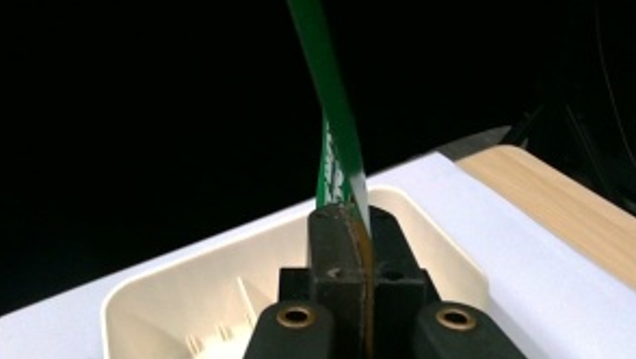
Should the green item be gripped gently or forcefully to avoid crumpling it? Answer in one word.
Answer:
Gently
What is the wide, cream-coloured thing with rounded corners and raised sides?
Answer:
It is a shallow plastic tray or bin.
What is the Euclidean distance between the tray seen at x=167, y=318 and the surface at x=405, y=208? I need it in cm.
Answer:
20.4cm
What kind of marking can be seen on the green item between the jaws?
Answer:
White printed lettering
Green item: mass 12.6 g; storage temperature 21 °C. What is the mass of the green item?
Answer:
12.6 g
